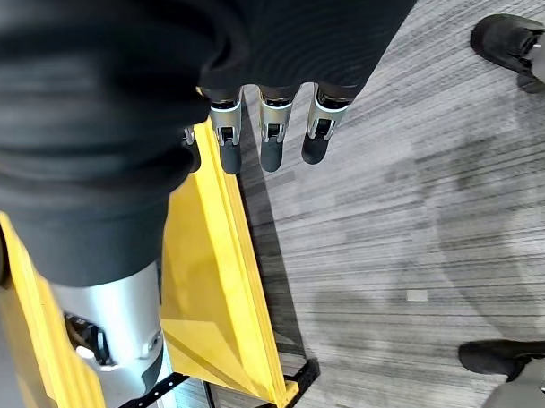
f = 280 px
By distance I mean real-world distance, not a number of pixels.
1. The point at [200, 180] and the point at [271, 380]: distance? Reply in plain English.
The point at [200, 180] and the point at [271, 380] sit about 17.4 inches from each other.
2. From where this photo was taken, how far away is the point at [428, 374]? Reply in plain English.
The point at [428, 374] has a depth from the camera of 22.8 inches.
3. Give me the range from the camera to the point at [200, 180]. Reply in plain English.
The point at [200, 180] appears at a camera distance of 23.5 inches.
